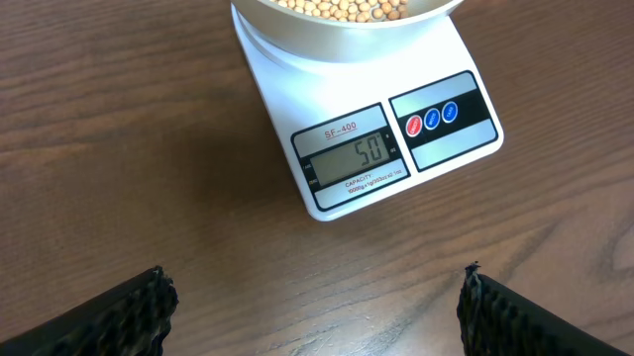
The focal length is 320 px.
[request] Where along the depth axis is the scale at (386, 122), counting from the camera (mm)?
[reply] 221
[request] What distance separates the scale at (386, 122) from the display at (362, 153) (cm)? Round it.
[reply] 3
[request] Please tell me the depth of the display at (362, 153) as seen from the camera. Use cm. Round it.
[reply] 22
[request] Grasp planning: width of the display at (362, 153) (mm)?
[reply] 20
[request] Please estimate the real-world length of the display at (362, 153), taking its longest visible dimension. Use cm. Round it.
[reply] 5
